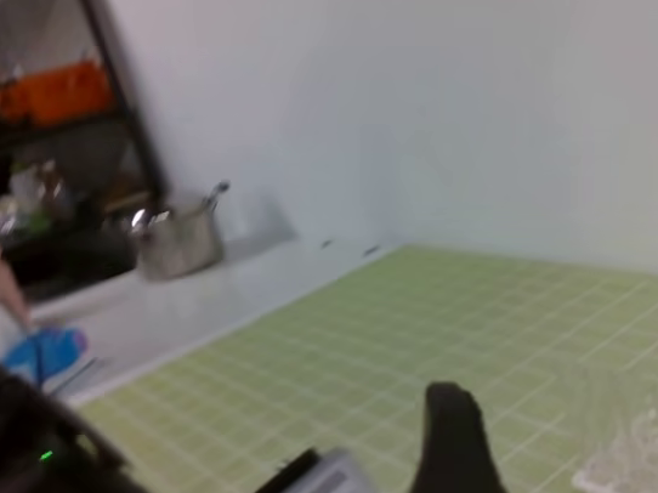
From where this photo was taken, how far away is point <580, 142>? Its depth is about 37.5 inches.
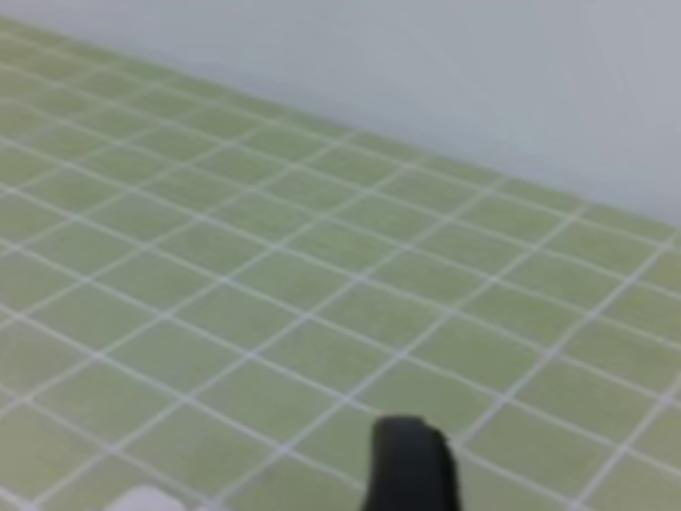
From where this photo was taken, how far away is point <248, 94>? Its depth is about 29.2 inches.
